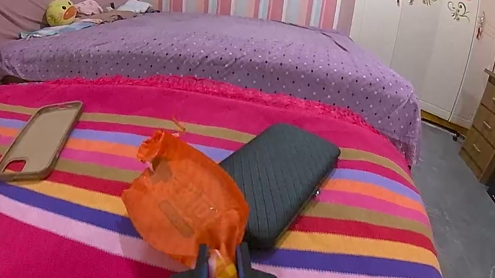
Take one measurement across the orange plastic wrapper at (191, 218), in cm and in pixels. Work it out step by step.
Physical span ≈ 6.0 cm
Edges: (159, 250), (232, 179)
Span in pixels = √((232 - 159)² + (250 - 179)²) = 102 px
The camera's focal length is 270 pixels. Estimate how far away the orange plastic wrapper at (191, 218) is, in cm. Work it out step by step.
Depth = focal length · physical span / span in pixels = 270 · 6.0 / 102 = 15.9 cm
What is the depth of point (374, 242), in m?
0.18
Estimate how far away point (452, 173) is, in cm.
127.6
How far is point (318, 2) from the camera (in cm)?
212.7
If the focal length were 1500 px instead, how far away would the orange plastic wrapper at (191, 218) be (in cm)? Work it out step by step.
Depth = focal length · physical span / span in pixels = 1500 · 6.0 / 102 = 88.2 cm
